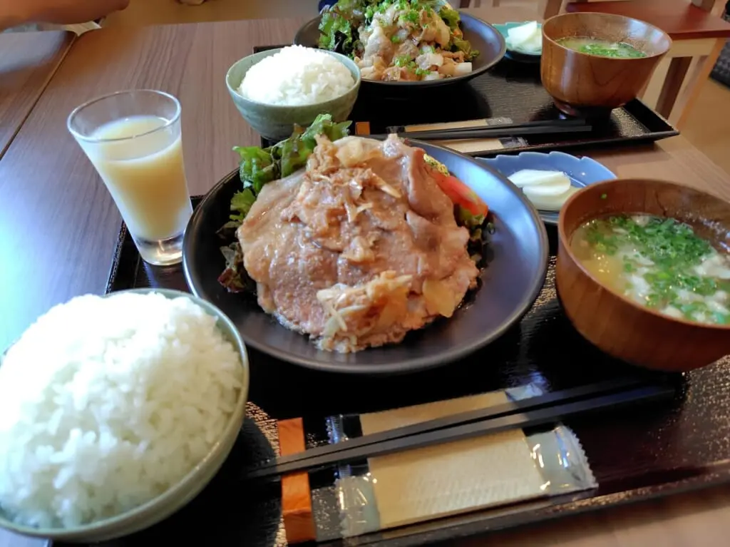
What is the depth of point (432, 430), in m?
0.259
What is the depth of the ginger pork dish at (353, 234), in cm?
32.2
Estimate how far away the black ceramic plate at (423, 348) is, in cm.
31.1
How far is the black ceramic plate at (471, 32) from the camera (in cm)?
60.6
